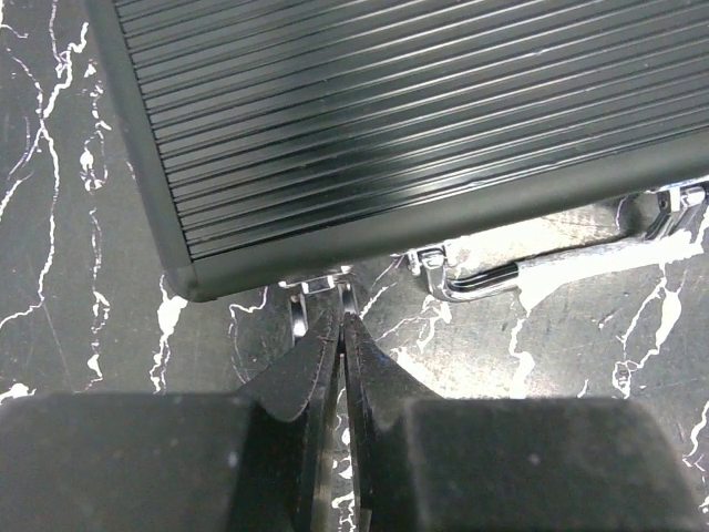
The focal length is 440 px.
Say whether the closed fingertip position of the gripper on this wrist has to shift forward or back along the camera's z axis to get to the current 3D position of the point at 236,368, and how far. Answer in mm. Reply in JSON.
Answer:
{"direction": "forward", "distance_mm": 72}

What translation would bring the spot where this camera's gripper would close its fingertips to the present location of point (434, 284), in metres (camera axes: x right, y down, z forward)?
(0.040, -0.012, 0.039)

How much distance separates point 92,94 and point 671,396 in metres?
0.32

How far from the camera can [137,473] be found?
3.0 centimetres

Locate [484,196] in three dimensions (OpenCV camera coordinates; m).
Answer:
(0.045, -0.024, 0.140)

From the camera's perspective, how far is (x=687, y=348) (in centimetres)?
20.6

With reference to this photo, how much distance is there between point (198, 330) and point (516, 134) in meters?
0.17

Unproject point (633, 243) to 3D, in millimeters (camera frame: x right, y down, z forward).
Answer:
(128, -12, 191)

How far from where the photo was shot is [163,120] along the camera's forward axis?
5.61 inches

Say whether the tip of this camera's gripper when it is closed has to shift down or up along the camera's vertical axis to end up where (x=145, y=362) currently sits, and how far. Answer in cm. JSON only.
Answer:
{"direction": "down", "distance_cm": 3.0}

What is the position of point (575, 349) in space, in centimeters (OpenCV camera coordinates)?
(11.2, 3.9, 21.0)

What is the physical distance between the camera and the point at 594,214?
7.91 inches

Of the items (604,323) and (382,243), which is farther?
(604,323)

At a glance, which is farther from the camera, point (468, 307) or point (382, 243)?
point (468, 307)

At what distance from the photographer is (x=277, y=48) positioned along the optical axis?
0.14 metres

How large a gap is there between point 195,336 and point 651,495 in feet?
0.71

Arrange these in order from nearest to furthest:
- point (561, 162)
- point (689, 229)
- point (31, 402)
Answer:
point (31, 402) → point (561, 162) → point (689, 229)

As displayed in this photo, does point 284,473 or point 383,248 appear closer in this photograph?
point 284,473

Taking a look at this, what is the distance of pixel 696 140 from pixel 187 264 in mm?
169

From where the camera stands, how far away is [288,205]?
14.3 centimetres

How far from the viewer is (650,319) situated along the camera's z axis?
206 mm

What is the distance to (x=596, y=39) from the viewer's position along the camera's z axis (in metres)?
0.13

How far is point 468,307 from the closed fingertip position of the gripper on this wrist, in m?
0.09

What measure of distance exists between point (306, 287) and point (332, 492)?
0.418 feet

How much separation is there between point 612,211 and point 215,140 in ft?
0.58

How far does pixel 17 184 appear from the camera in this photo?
216 millimetres

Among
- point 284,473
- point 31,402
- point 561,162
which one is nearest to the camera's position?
point 31,402
